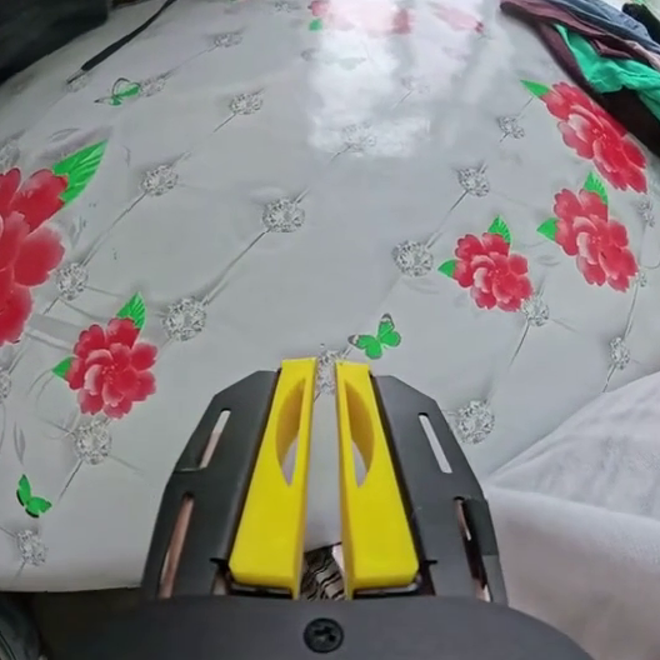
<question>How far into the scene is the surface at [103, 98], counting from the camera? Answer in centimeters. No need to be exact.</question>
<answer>28 cm.</answer>
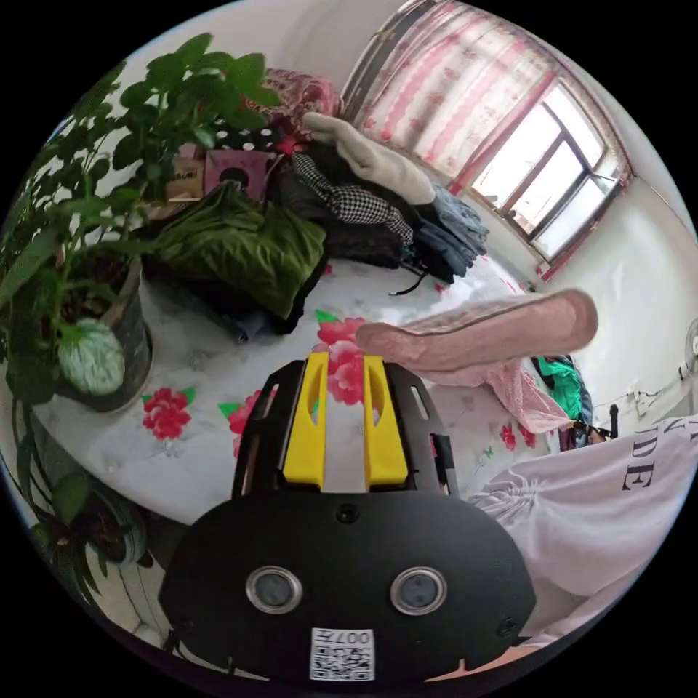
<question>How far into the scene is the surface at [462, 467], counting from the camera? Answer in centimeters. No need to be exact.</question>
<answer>32 cm.</answer>
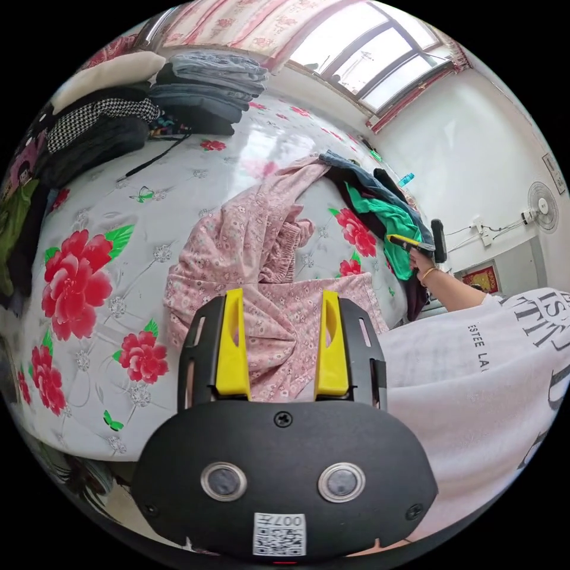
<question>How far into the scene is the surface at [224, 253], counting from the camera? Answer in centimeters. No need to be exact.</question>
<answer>19 cm.</answer>
